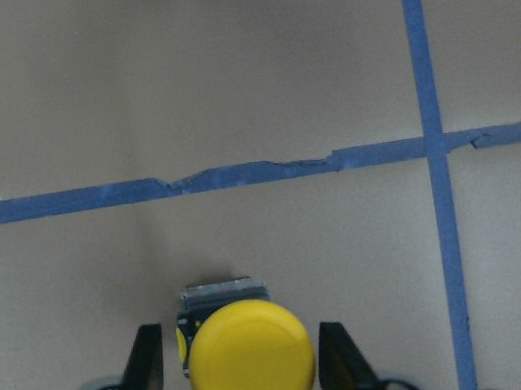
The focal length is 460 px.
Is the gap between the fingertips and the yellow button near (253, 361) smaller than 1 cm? no
